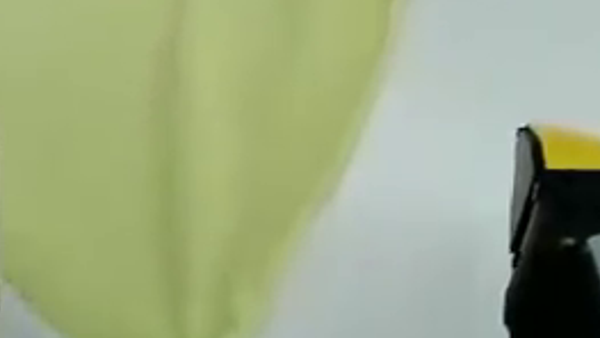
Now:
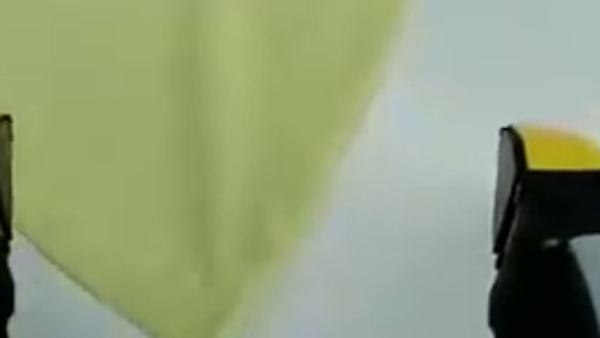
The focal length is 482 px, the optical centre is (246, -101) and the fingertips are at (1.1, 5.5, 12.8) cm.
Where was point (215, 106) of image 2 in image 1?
[193, 160]
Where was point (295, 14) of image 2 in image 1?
[275, 73]
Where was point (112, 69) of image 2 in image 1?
[94, 115]
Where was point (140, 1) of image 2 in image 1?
[121, 48]
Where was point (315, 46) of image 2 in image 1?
[294, 107]
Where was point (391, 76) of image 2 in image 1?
[368, 140]
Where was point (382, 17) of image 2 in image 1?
[364, 77]
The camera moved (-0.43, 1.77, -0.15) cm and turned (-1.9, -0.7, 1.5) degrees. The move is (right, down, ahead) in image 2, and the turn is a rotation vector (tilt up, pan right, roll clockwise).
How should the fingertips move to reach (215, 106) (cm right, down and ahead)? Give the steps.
Match in image 1: (193, 160)
Lens distortion: too large to triangulate
Depth: about 16.6 cm
Right of the camera: about -1.1 cm
Down from the camera: about 7.6 cm
From the fingertips = (right, down, depth) - fingertips = (-1.1, 7.6, 16.6) - (1.1, 5.5, 12.8) = (-2.2, 2.1, 3.8) cm
Between the fingers? no
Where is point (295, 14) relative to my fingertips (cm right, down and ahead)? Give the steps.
Match in image 1: (275, 73)
Lens distortion: too large to triangulate
Depth: about 19.2 cm
Right of the camera = (x - centre x) * depth / focal length = (295 - 246) * 19.2 / 482 = 2.0 cm
Down from the camera = (y - centre y) * depth / focal length = (14 - (-101)) * 19.2 / 482 = 4.6 cm
From the fingertips = (right, down, depth) - fingertips = (2.0, 4.6, 19.2) - (1.1, 5.5, 12.8) = (0.9, -0.9, 6.4) cm
Between the fingers? no
